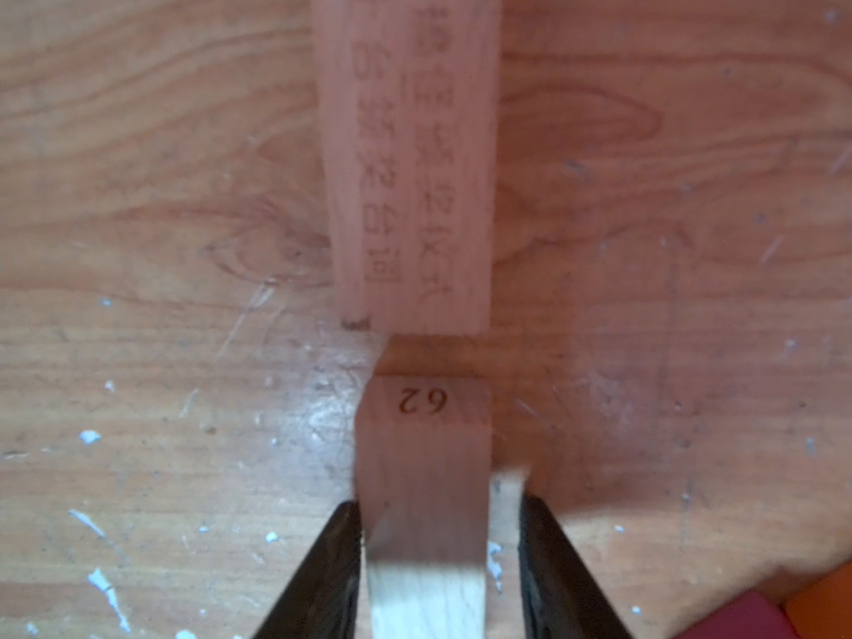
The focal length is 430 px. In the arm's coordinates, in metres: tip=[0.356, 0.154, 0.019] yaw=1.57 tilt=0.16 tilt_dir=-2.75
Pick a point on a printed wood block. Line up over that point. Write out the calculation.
Printed wood block: at (407, 109)
Where the gripper would land: (446, 525)
Offset right in the picture: about -0.005 m
Offset up in the picture: about 0.080 m
Picture right, in the arm's axes = (cos(yaw), sin(yaw)) = (cos(1.57), sin(1.57)) = (0.001, 1.000)
Picture up, in the arm's axes = (-sin(yaw), cos(yaw)) = (-1.000, 0.001)
Move = offset right * picture right + offset up * picture up = -0.005 * (0.001, 1.000) + 0.080 * (-1.000, 0.001) = (-0.080, -0.005) m
Target = tip + move = (0.356, 0.154) + (-0.080, -0.005) = (0.276, 0.149) m
Distance to move = sqrt((-0.080)^2 + (-0.005)^2) = 0.080 m
Lined up before the move (within 0.02 m)? 0.080 >= 0.02, so no
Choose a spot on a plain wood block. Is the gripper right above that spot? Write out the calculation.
Plain wood block: at (424, 443)
Where the gripper would land: (446, 525)
Offset right in the picture: about -0.003 m
Offset up in the picture: about 0.029 m
Picture right, in the arm's axes = (cos(yaw), sin(yaw)) = (cos(1.57), sin(1.57)) = (0.001, 1.000)
Picture up, in the arm's axes = (-sin(yaw), cos(yaw)) = (-1.000, 0.001)
Move = offset right * picture right + offset up * picture up = -0.003 * (0.001, 1.000) + 0.029 * (-1.000, 0.001) = (-0.029, -0.003) m
Target = tip + move = (0.356, 0.154) + (-0.029, -0.003) = (0.327, 0.151) m
Distance to move = sqrt((-0.029)^2 + (-0.003)^2) = 0.029 m
Lined up (within 0.02 m)? 0.029 >= 0.02, so no
